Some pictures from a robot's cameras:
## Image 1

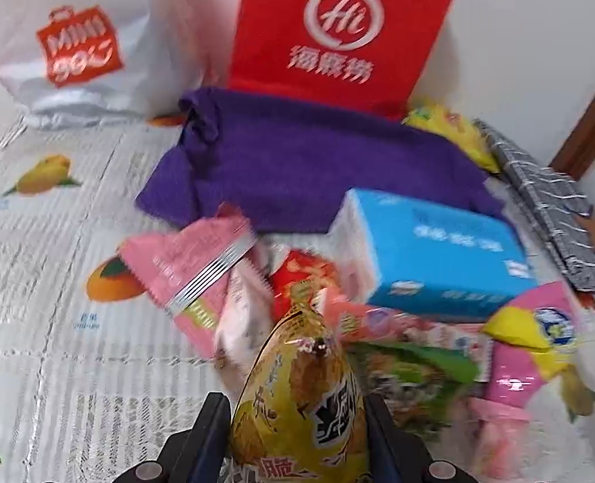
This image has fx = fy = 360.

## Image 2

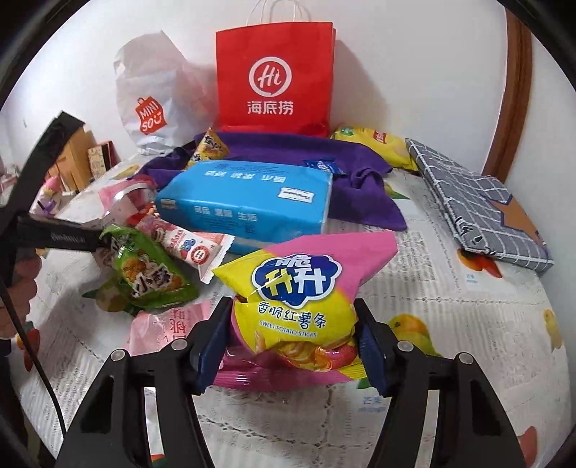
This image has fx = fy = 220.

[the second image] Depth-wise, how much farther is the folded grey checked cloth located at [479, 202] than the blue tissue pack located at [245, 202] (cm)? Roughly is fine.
Approx. 12 centimetres.

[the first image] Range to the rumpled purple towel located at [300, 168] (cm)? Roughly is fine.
Approx. 36 centimetres.

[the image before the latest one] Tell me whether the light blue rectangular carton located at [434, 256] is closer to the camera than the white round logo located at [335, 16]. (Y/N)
Y.

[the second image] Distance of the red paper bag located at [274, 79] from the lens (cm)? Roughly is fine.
Approx. 32 centimetres.

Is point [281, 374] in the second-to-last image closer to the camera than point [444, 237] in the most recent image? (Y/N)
Y.

